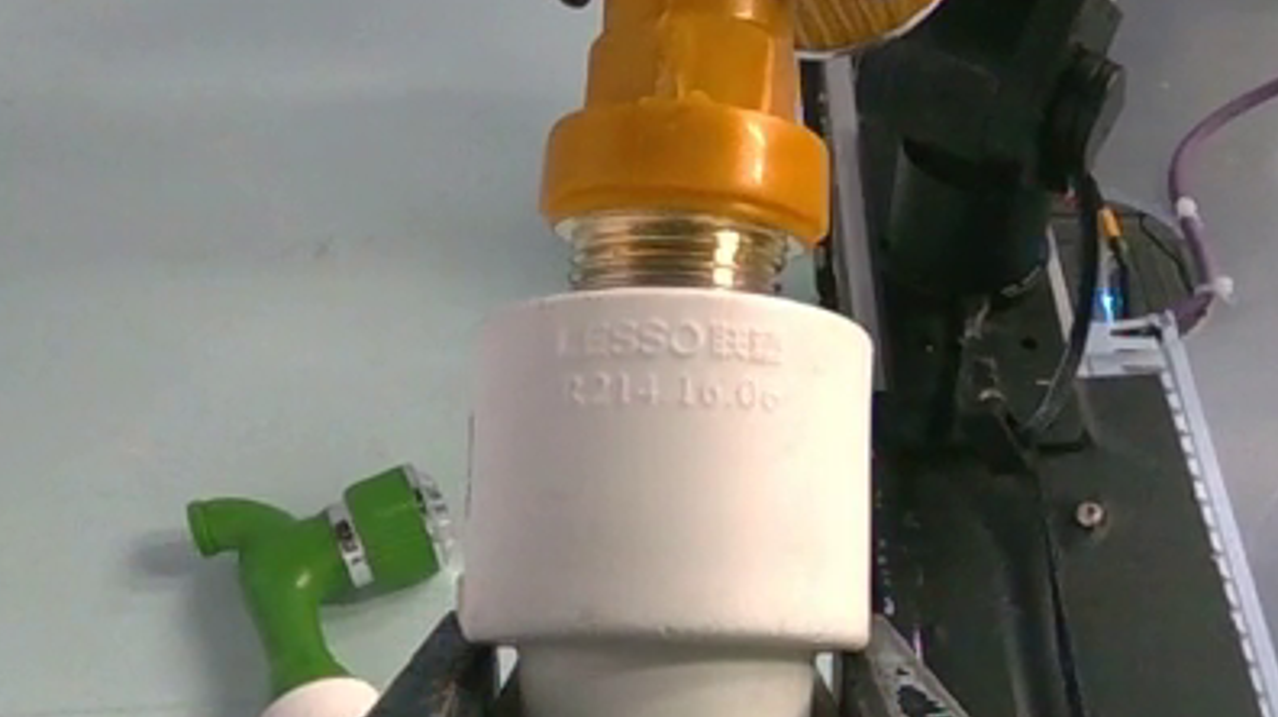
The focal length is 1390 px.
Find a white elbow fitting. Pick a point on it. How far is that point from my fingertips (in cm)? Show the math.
Where the fingertips would meet: at (678, 637), depth ≈ 14.9 cm
White elbow fitting: at (666, 524), depth ≈ 11.3 cm
Ahead = object depth - fingertip depth = 11.3 - 14.9 = -3.6 cm
Right of the fingertips ≈ 0.0 cm
Down from the fingertips ≈ -1.3 cm
Distance = sqrt(ahead^2 + right^2 + down^2) = sqrt((-3.6)^2 + 0.0^2 + (-1.3)^2) = 3.8 cm
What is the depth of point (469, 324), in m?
0.563
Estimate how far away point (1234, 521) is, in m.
0.494
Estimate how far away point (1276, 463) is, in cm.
51.3
